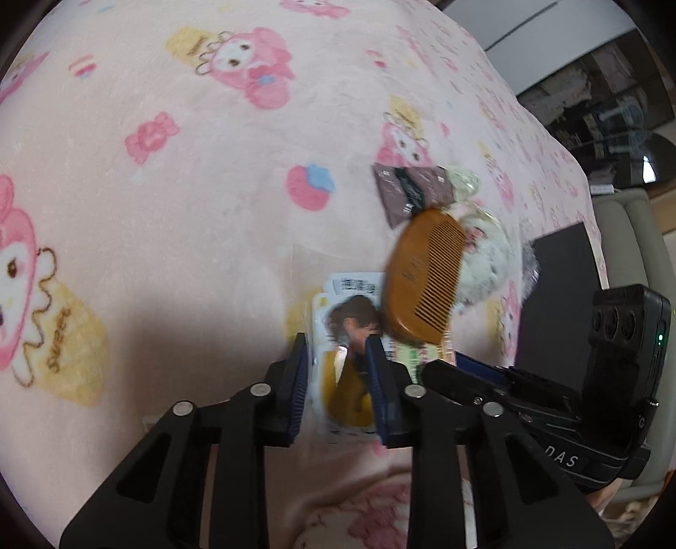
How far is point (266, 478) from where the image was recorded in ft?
0.32

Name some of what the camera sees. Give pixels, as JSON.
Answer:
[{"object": "dark slab", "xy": [562, 296]}]

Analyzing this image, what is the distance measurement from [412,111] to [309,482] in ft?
0.97

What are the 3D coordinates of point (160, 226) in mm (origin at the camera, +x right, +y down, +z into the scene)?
(-73, -21, 89)

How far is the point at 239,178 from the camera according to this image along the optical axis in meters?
0.11

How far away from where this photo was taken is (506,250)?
0.635 feet

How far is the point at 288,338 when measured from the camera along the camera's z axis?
0.385 ft

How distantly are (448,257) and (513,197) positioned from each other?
0.25m

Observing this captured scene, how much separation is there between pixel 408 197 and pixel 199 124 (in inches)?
5.54

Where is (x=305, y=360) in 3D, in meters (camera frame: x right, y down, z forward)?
(-0.013, 0.035, 0.105)

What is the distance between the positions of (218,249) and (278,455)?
0.10m

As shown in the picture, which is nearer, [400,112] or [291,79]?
[291,79]

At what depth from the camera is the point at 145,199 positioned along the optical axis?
0.09m

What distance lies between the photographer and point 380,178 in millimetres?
168

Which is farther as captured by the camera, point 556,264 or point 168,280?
point 556,264

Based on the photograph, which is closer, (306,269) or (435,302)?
(306,269)

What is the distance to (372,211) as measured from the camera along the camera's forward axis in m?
0.16

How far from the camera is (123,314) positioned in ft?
0.25
